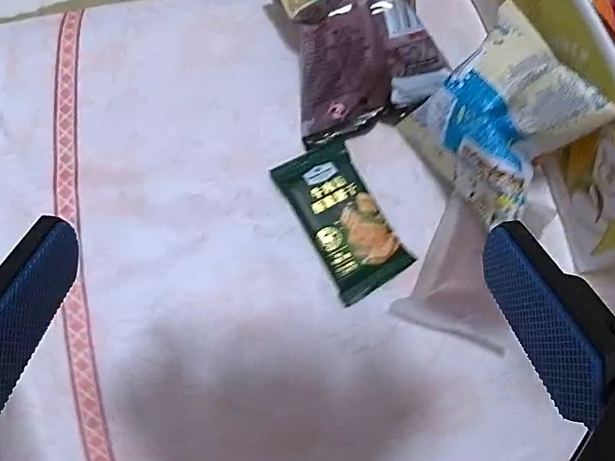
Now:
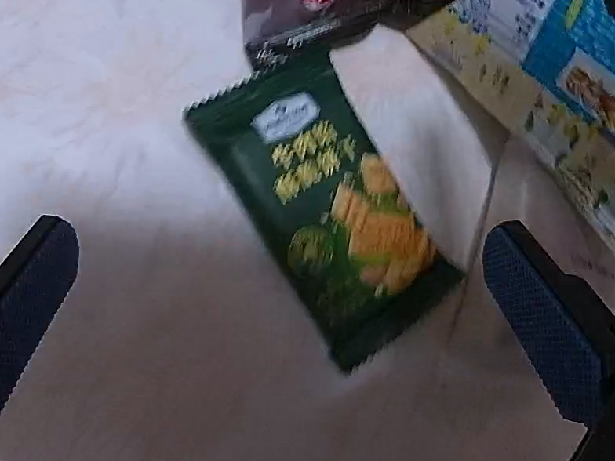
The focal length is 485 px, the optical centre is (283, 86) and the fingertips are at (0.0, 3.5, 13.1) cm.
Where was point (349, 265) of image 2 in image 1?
[348, 247]
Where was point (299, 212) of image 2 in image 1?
[323, 220]
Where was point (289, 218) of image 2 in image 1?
[318, 223]
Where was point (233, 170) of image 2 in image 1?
[293, 200]
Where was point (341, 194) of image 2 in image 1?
[345, 212]
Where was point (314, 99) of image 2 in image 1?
[334, 165]
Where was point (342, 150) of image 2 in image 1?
[348, 190]
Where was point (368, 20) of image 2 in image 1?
[369, 121]
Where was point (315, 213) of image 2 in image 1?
[331, 221]
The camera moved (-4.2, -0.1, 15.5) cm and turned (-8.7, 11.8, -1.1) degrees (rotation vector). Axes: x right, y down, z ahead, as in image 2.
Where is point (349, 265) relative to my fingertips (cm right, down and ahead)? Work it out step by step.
Same point in image 1: (348, 247)
Lens distortion: small
Corrected for the turn = (348, 247) rotated by (8.7, -11.8, 1.1) degrees = (245, 168)
Parallax in x = 245 − 349 = -104 px
Pixels from centre = 245 − 283 = -38 px
Depth = (focal length × move right − pixels from centre × move ahead) ÷ parallax = (485 × (-4.2) − (-38) × 15.5) ÷ (-104) = (-2037 − (-589)) ÷ (-104) = -1448 ÷ (-104) = 13.9 cm
Right of the camera ≈ 2.0 cm
Down from the camera ≈ 5.4 cm
From the fingertips = (right, down, depth) − fingertips = (2.0, 5.4, 13.9) − (0.0, 3.5, 13.1) = (2.0, 1.9, 0.8) cm
Is that point where the fingertips would close? no
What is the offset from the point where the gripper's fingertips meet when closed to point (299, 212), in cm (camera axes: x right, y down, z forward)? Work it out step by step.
Same point in image 1: (323, 220)
Lens distortion: small
Corrected for the turn = (323, 220) rotated by (8.7, -11.8, 1.1) degrees = (221, 143)
Parallax in x = 221 − 299 = -78 px
Pixels from centre = 221 − 283 = -62 px
Depth = (focal length × move right − pixels from centre × move ahead) ÷ parallax = (485 × (-4.2) − (-62) × 15.5) ÷ (-78) = (-2037 − (-961)) ÷ (-78) = -1076 ÷ (-78) = 13.8 cm
Right of the camera = (x − centre x) × depth ÷ focal length = (299 − 283) × 13.8 ÷ 485 = 0.5 cm
Down from the camera = (y − centre y) × depth ÷ focal length = (212 − 86) × 13.8 ÷ 485 = 3.6 cm
From the fingertips = (right, down, depth) − fingertips = (0.5, 3.6, 13.8) − (0.0, 3.5, 13.1) = (0.5, 0.1, 0.7) cm
Is that point where the fingertips would close? maybe
